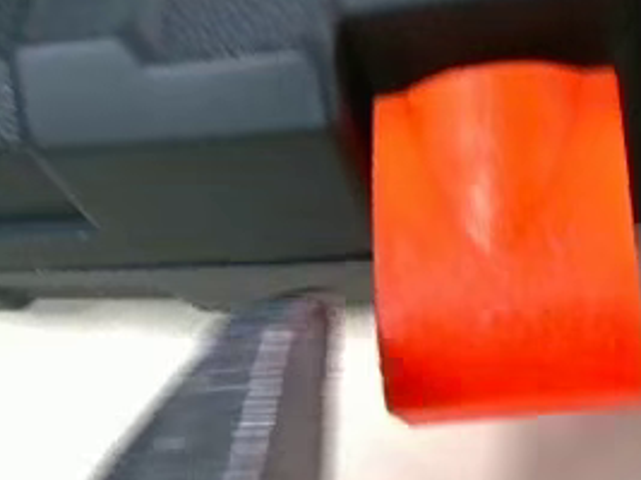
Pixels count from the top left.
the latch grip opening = 2.8 cm
